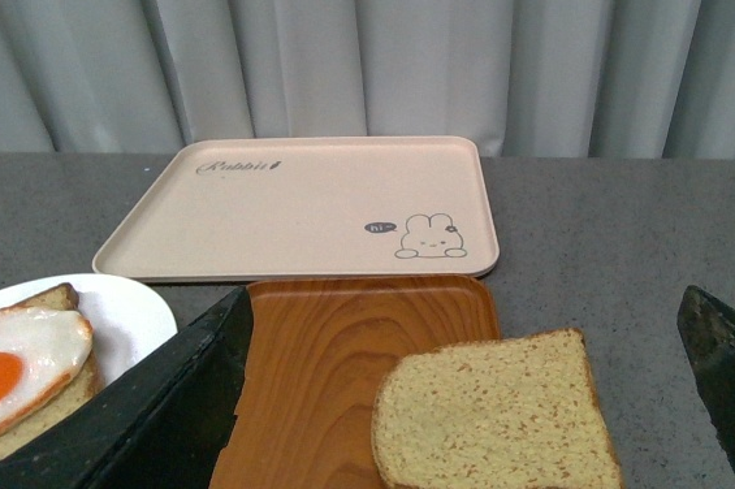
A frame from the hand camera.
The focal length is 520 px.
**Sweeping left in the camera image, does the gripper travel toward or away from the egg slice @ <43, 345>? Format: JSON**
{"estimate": "toward"}

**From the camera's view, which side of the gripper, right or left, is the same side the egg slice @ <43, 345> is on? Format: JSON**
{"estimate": "left"}

